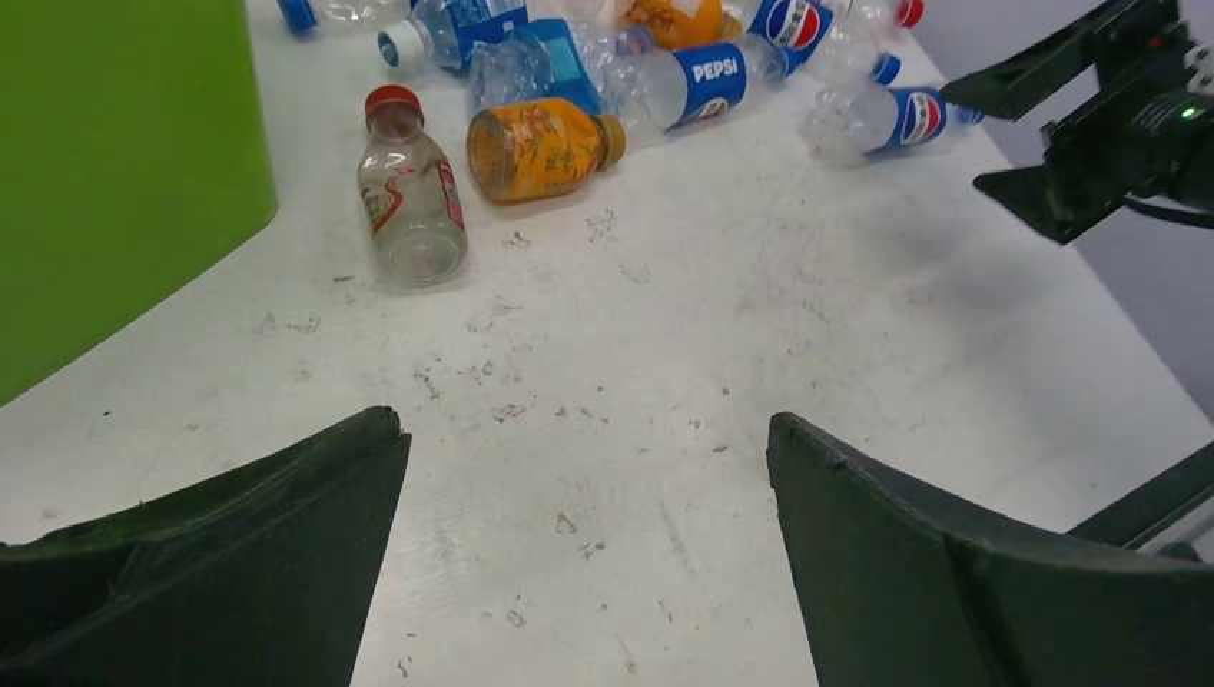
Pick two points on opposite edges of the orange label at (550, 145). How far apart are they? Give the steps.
Actual size ≈ 6.4 cm
Opposite edges: (542, 101), (560, 192)
Size in pixels = √((560 − 542)² + (192 − 101)²) = 93 px
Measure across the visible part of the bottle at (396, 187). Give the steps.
Actual size ≈ 5.8 cm
Opposite edges: (361, 196), (451, 174)
Size in pixels = √((451 − 361)² + (196 − 174)²) = 93 px
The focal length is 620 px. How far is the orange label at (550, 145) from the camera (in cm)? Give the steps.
Depth = focal length × actual size ÷ size in pixels = 620 × 6.4 ÷ 93 = 42.7 cm
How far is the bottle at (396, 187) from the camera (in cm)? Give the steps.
Depth = focal length × actual size ÷ size in pixels = 620 × 5.8 ÷ 93 = 38.7 cm
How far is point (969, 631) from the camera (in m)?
0.065
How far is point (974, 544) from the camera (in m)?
0.070
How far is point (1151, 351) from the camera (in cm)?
61.3
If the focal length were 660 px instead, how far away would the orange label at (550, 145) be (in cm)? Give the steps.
Depth = focal length × actual size ÷ size in pixels = 660 × 6.4 ÷ 93 = 45.4 cm
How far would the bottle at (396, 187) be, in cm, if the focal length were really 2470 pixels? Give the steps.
Depth = focal length × actual size ÷ size in pixels = 2470 × 5.8 ÷ 93 = 154.0 cm
